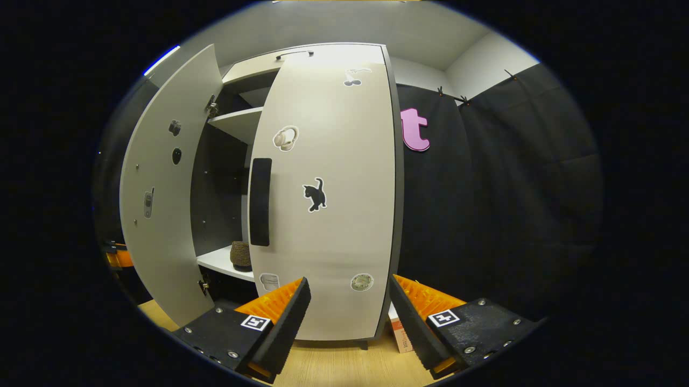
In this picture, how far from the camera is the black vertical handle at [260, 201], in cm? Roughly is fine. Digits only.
23
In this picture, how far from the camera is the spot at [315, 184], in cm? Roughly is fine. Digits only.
28
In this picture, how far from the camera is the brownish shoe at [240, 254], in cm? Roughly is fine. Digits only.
36
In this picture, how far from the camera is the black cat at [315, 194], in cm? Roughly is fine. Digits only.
28
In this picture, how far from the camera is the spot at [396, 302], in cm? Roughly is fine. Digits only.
11
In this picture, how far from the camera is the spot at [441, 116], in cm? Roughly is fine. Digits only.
85
